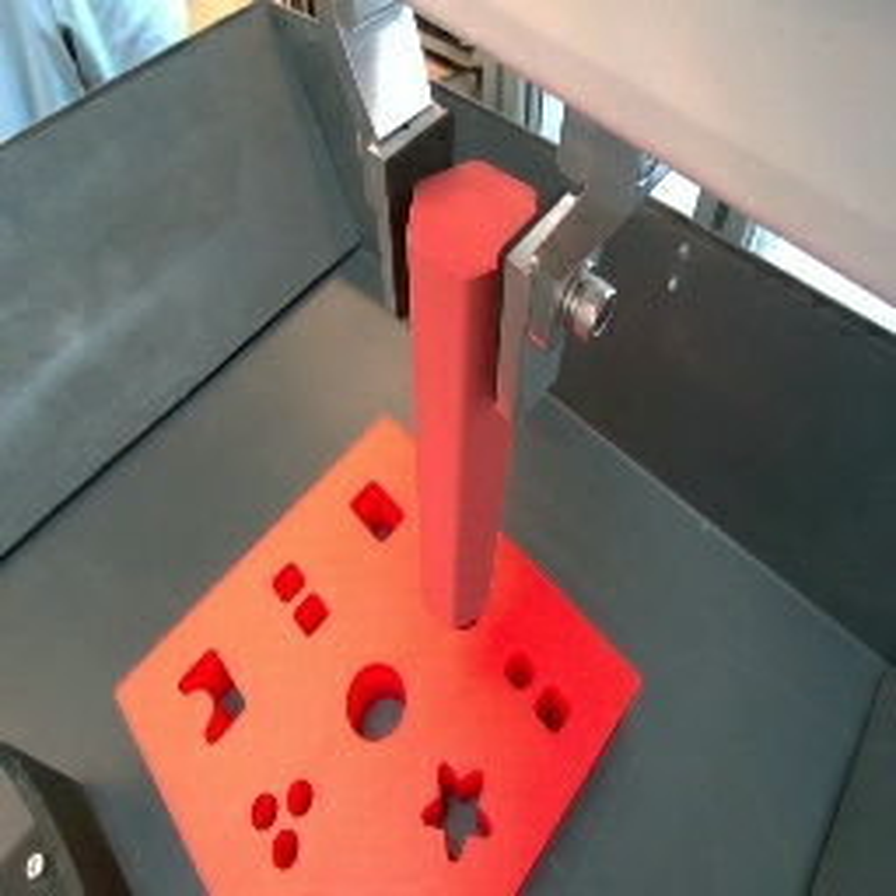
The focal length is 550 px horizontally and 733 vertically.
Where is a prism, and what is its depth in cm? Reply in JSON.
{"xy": [463, 390], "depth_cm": 13.8}
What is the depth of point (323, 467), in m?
0.465
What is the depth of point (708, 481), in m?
0.405
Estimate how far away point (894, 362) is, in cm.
28.0
